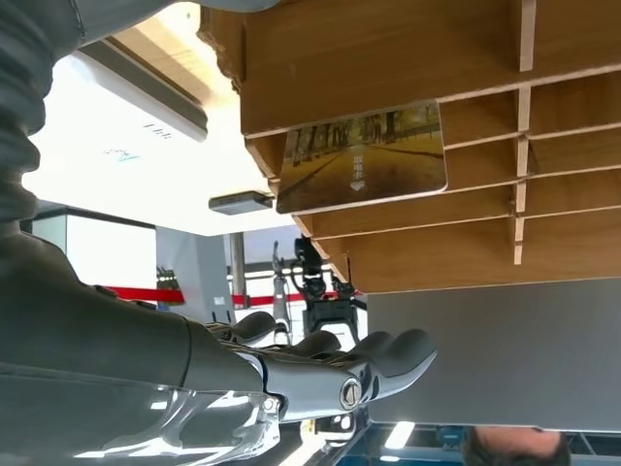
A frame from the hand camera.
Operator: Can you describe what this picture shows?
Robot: A grey robotic hand reaches out near a wooden shelf unit with narrow dividers, where a card with a tree-lined road printed on it is sitting, with a bright white panel and other equipment behind.
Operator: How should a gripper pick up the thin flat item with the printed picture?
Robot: Pinch it gently by its edges
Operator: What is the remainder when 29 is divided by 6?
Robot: The remainder is 5.
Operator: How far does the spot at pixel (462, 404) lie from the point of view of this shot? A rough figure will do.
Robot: Roughly 33 cm.
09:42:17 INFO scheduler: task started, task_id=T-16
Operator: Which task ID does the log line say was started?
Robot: The task ID is T-16.
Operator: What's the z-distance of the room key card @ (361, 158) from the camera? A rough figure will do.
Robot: Roughly 14 cm.
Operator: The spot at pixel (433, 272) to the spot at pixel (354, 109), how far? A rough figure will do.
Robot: Roughly 13 cm.
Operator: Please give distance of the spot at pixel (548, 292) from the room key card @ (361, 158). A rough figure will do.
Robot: Roughly 27 cm.
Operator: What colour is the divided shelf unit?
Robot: Light brown
